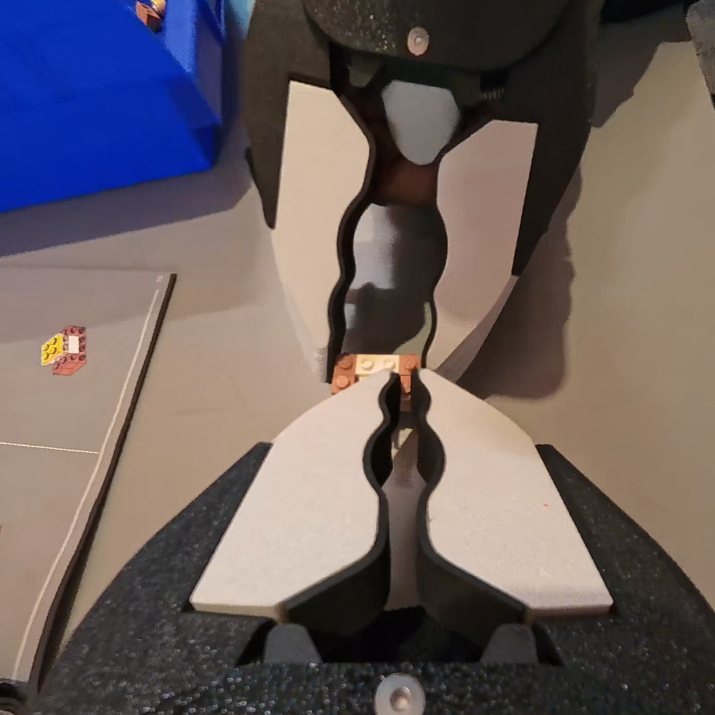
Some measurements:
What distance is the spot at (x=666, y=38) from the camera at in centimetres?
23.4 centimetres
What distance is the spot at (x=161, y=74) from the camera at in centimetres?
21.1 centimetres
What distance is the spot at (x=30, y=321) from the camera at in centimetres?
24.1 centimetres
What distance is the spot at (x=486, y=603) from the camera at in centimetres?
5.9 centimetres
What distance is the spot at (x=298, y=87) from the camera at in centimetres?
13.5 centimetres
